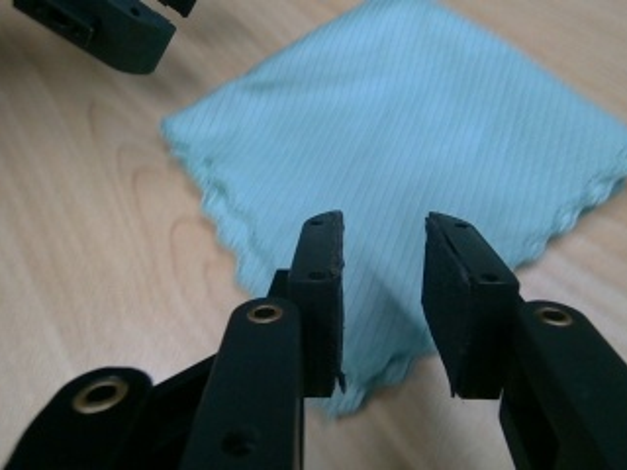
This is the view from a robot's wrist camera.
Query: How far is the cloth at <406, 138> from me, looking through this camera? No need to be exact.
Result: 6 in.
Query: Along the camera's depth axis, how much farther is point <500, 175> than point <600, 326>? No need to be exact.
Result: 1 in.
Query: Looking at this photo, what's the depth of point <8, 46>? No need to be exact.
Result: 8 in.
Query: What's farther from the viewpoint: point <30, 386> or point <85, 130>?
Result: Point <85, 130>.
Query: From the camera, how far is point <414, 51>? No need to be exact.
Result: 7 in.
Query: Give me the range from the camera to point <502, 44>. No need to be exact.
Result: 7 in.
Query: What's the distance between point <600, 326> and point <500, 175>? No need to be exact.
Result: 2 in.
